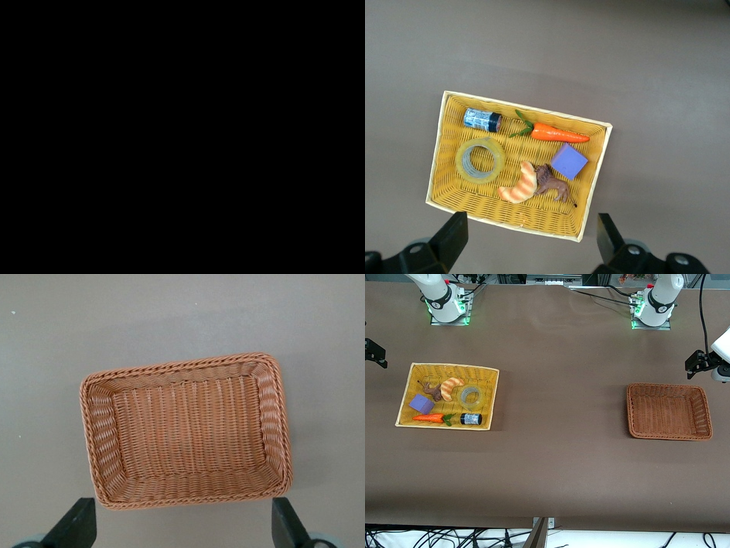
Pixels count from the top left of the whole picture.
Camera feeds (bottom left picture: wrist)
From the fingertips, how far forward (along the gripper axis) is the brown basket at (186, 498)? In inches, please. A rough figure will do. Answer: approx. 13 in
